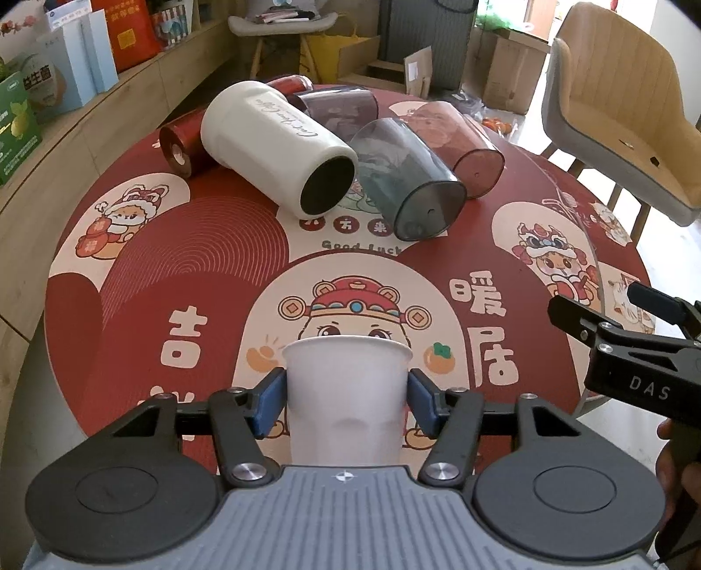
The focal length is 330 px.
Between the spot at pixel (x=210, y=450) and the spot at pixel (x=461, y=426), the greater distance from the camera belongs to the spot at pixel (x=210, y=450).
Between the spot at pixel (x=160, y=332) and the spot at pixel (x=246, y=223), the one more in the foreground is the spot at pixel (x=160, y=332).
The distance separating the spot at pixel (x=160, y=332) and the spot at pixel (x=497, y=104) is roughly 193.2 cm.
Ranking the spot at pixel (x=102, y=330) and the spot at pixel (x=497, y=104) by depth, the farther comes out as the spot at pixel (x=497, y=104).
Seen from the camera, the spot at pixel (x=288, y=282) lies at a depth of 22.3 cm.
